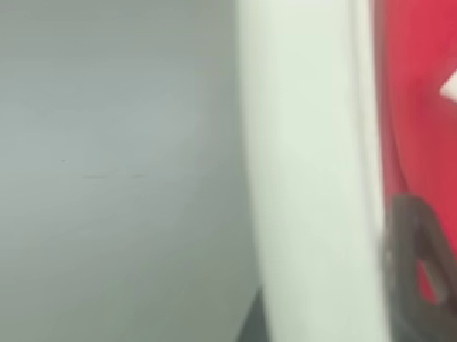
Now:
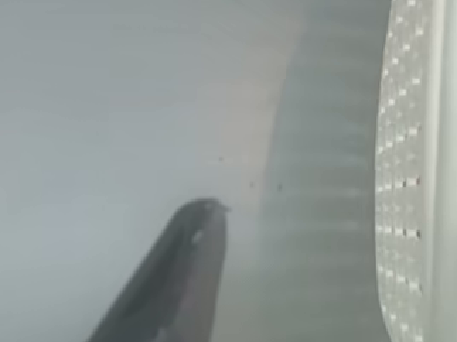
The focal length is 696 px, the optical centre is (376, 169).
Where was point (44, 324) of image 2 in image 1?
out of view
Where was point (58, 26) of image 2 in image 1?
out of view
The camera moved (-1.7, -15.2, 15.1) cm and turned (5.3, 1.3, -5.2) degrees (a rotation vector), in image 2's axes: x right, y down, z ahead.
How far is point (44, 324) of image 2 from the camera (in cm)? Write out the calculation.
Match in image 1: out of view, so can't triangulate
Depth by eye ~ 24.5 cm
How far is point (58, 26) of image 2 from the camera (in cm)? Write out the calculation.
Match in image 1: out of view, so can't triangulate
Depth by eye ~ 25.2 cm
